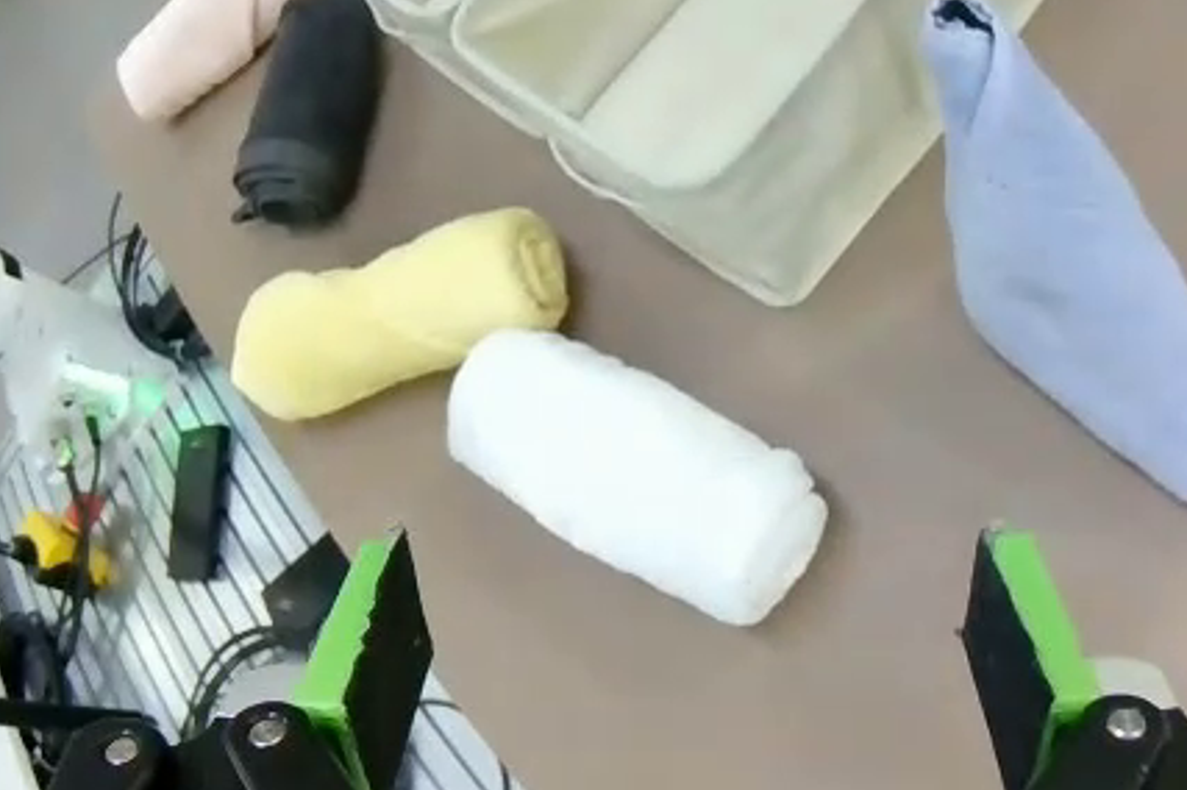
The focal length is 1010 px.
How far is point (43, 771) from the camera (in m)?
0.819
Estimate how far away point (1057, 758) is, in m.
0.089
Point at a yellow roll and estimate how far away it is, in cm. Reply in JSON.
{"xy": [334, 337], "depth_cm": 60.2}
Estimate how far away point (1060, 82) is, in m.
0.545
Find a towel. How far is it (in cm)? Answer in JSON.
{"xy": [1071, 282], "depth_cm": 39.9}
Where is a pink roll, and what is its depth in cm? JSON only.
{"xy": [218, 18], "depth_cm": 81.8}
